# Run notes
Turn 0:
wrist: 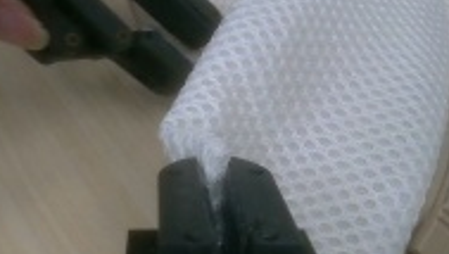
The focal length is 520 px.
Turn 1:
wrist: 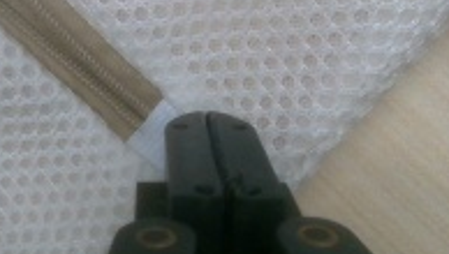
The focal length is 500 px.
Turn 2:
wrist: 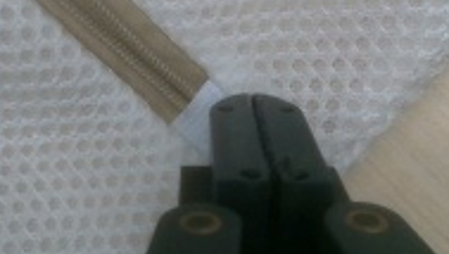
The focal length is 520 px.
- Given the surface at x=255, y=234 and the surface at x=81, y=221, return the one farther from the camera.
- the surface at x=81, y=221
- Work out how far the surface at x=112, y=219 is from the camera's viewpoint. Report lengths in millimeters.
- 98 mm
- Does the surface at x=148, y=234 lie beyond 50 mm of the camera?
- yes
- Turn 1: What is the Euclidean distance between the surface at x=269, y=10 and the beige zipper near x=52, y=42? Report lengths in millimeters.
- 48 mm
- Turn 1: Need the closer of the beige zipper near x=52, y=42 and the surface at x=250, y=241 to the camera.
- the surface at x=250, y=241
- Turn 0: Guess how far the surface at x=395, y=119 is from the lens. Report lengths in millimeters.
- 163 mm
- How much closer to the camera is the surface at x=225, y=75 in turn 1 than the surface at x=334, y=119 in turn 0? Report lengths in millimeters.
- 46 mm
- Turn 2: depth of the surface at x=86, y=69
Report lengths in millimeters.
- 113 mm
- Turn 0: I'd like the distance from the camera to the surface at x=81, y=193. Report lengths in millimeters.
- 221 mm
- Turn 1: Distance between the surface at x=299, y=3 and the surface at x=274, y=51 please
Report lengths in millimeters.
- 11 mm
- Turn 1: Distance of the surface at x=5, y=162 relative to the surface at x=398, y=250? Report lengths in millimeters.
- 89 mm
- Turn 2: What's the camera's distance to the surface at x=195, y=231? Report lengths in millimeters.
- 68 mm
